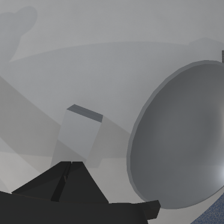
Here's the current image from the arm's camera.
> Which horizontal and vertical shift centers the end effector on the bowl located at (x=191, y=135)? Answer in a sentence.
Depth aside, aligning with the bowl needs a move of 12.5 centimeters to the right and 1.7 centimeters up.
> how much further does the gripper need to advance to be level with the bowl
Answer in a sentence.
In the pointing direction, the distance still to close between the jaws and the bowl is 1.9 centimeters.
